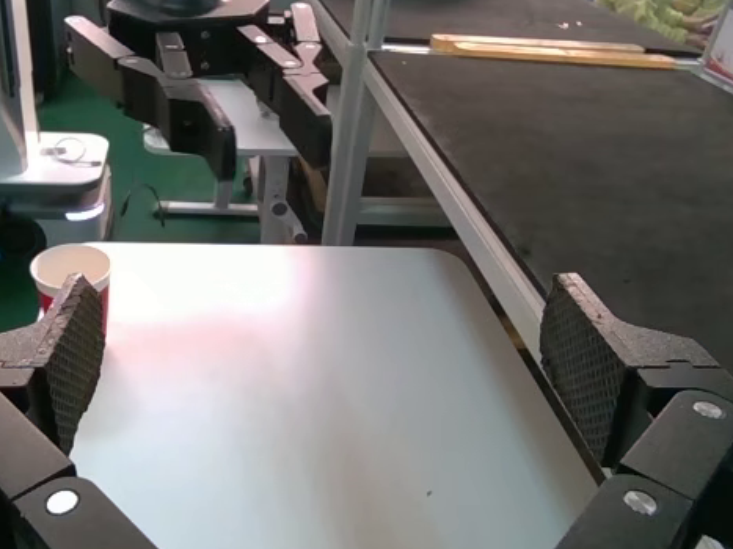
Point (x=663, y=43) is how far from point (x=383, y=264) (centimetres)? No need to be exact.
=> 91
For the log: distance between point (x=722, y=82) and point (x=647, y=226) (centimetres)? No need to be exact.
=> 72
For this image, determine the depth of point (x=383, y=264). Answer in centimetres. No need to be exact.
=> 106
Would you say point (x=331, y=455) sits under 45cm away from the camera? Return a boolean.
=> False
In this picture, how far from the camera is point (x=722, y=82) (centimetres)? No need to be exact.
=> 130
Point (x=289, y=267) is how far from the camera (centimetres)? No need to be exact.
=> 103
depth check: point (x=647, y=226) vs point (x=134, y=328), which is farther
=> point (x=134, y=328)
